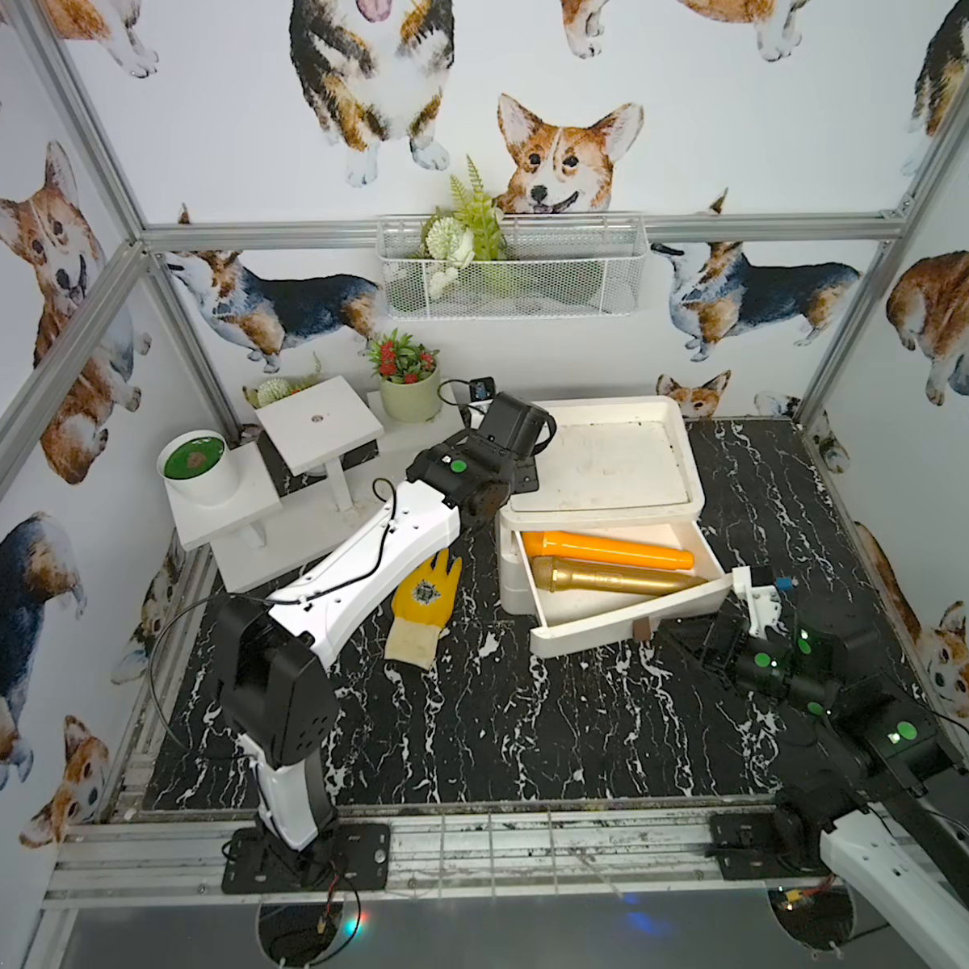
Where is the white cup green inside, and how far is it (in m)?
(200, 464), 0.869 m
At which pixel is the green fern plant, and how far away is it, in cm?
(472, 228), 82.4 cm
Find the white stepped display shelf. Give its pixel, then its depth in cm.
(246, 534), 100.5 cm
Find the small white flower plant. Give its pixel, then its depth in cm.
(270, 390), 106.9 cm
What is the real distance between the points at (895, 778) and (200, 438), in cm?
92.9
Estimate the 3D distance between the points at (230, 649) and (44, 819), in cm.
52.0
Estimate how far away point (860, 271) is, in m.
1.031
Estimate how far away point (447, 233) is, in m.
0.846
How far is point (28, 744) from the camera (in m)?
0.706
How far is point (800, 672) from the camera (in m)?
0.615
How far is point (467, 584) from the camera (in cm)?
101.0
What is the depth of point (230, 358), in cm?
113.5
